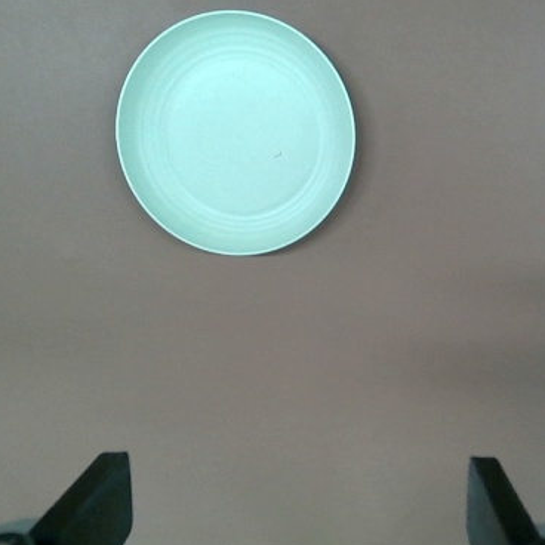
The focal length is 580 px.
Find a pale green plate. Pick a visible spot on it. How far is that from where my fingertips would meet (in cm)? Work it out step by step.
Where the fingertips would meet: at (305, 467), depth ≈ 16.4 cm
Pale green plate: at (237, 132), depth ≈ 55.8 cm
Ahead = object depth - fingertip depth = 55.8 - 16.4 = 39.4 cm
Right of the fingertips ≈ -9.2 cm
Down from the fingertips ≈ -18.2 cm
Total distance = √(ahead² + right² + down²) = √(39.4² + (-9.2)² + (-18.2)²) = 44.4 cm
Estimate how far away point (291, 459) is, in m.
0.630
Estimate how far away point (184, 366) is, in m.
0.613
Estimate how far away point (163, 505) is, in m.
0.646
